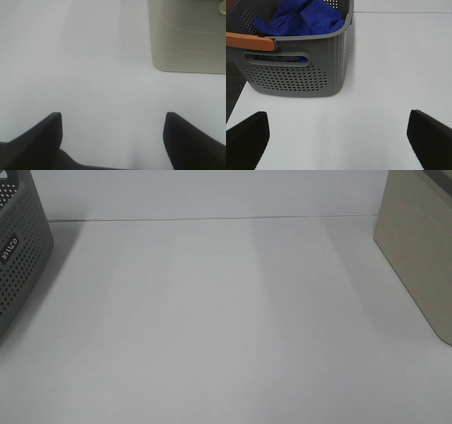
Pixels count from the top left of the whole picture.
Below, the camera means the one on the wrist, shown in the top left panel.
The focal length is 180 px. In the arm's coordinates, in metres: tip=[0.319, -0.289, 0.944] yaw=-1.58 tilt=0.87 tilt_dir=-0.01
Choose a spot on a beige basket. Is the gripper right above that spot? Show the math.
Beige basket: at (187, 35)
Going straight down, the gripper lands at: (109, 157)
Gap right in the picture ≈ 0.134 m
Gap up in the picture ≈ 0.186 m
Picture right, in the arm's axes = (cos(yaw), sin(yaw)) = (cos(-1.58), sin(-1.58)) = (-0.009, -1.000)
Picture up, in the arm's axes = (-sin(yaw), cos(yaw)) = (1.000, -0.009)
Move = gap right · picture right + gap up · picture up = 0.134 · (-0.009, -1.000) + 0.186 · (1.000, -0.009) = (0.185, -0.136) m
Goal = tip + move = (0.319, -0.289) + (0.185, -0.136) = (0.504, -0.425) m
Length of the move = √(0.185² + (-0.136)²) = 0.230 m
Lined up (within 0.02 m)? 0.230 ≥ 0.02, so no
